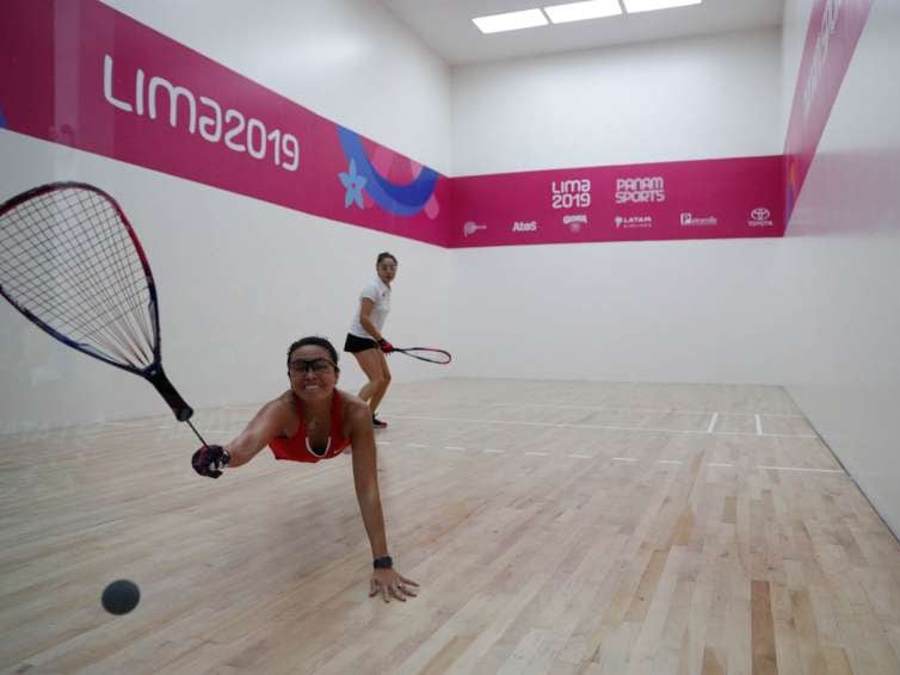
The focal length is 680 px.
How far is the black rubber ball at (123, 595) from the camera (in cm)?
128.1
